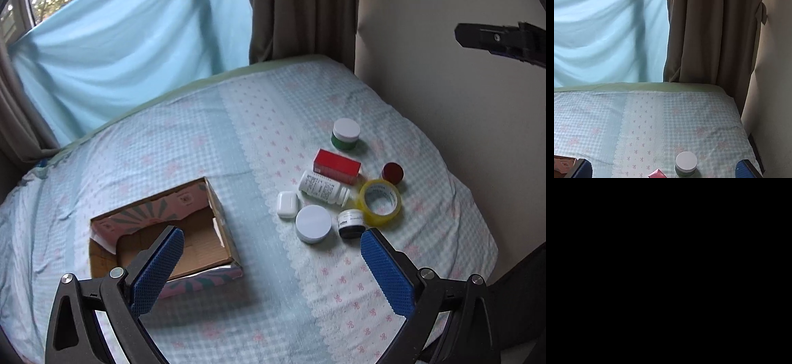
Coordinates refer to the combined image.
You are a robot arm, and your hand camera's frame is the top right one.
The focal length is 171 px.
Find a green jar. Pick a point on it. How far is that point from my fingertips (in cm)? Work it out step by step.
Where the fingertips would meet: pixel (664, 159), depth ~ 12.9 cm
Green jar: pixel (686, 163), depth ~ 46.7 cm
Forward = object depth - fingertip depth = 46.7 - 12.9 = 33.8 cm
Right of the fingertips ~ 6.5 cm
Down from the fingertips ~ 10.9 cm
Distance = sqrt(forward**2 + right**2 + down**2) = sqrt(33.8**2 + 6.5**2 + 10.9**2) = 36.1 cm
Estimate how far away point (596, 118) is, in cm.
68.0
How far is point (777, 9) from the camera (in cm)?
47.9
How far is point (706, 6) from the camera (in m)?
0.626
